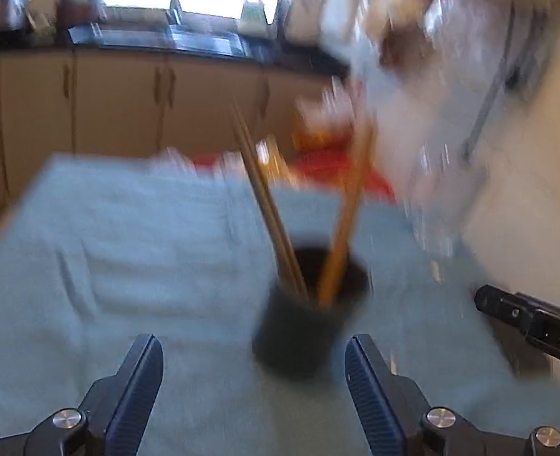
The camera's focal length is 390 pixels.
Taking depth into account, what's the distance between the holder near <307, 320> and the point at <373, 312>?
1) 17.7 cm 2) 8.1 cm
1) 17.7 cm
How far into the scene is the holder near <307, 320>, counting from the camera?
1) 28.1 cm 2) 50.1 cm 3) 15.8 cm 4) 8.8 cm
1) 28.1 cm
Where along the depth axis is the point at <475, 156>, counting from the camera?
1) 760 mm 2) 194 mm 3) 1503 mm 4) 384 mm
1) 760 mm
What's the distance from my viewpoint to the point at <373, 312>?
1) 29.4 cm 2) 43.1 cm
2) 43.1 cm
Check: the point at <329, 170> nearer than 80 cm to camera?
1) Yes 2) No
2) No
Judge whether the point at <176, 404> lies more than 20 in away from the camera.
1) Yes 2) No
2) No
